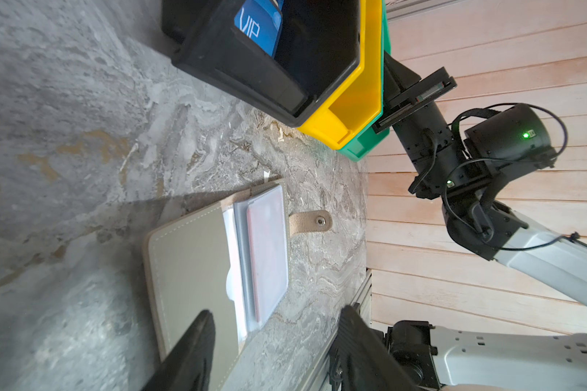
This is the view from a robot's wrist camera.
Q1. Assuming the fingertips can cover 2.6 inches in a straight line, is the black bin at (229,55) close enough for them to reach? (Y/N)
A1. N

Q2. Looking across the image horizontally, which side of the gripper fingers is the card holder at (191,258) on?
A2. left

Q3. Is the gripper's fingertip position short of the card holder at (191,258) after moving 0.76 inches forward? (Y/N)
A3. Y

